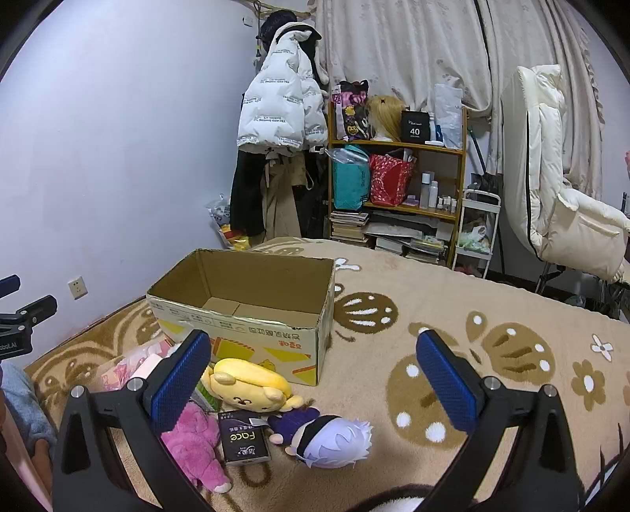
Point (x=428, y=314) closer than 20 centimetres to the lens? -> no
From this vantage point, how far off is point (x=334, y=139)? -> 115.7 centimetres
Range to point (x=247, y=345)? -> 27.1 centimetres
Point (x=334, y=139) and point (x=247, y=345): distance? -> 116.8 centimetres
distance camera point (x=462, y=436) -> 19.1 centimetres
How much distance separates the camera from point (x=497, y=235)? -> 110.3 centimetres
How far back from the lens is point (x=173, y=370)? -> 6.9 centimetres
